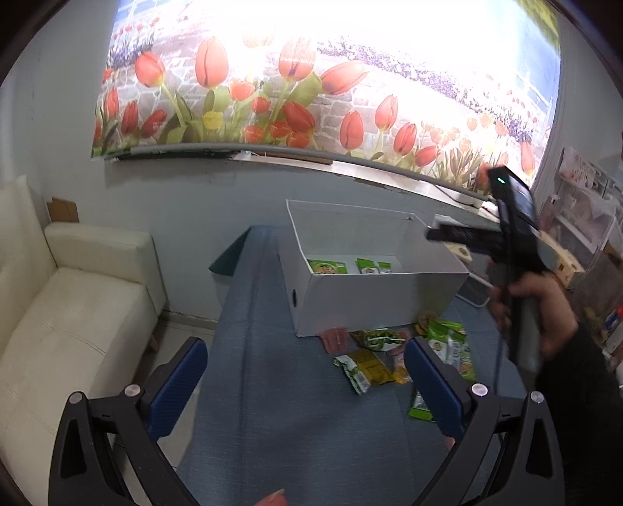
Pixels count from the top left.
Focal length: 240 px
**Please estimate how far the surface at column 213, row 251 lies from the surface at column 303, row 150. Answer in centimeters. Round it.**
roughly 43 centimeters

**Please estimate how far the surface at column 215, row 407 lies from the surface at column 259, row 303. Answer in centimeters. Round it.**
roughly 18 centimeters

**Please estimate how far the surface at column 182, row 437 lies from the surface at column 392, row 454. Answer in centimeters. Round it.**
roughly 71 centimeters

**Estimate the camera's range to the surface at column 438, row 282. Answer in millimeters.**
Roughly 332 millimeters from the viewpoint.

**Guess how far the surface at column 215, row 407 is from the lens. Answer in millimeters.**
I'd estimate 235 millimeters.

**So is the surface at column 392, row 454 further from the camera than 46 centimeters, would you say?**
No.

